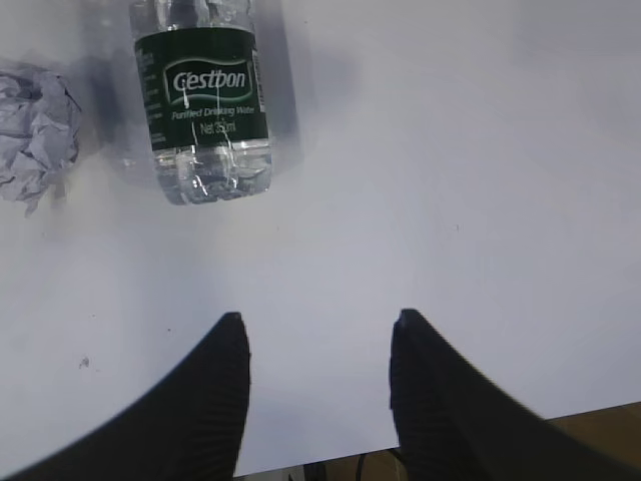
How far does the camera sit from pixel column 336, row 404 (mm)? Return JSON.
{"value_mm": 326}
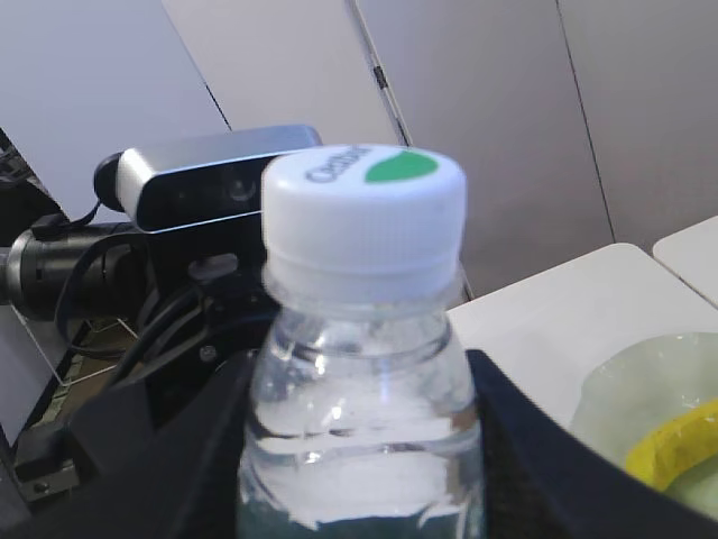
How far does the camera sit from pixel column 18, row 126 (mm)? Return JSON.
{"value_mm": 1118}
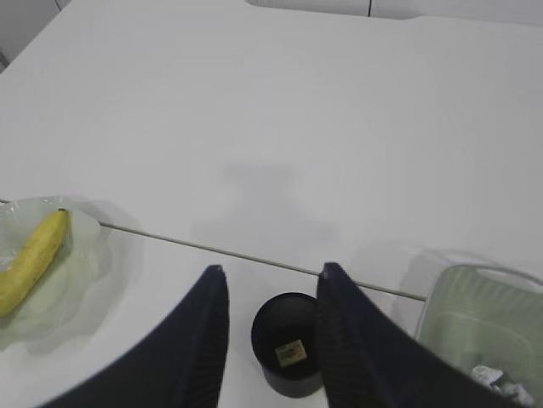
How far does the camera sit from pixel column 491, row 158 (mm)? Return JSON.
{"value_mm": 621}
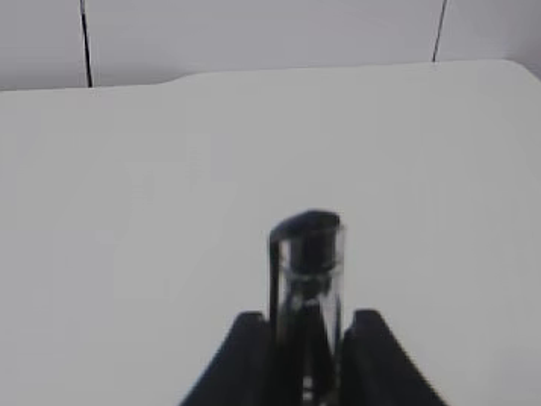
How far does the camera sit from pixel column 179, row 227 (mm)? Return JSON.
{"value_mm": 584}
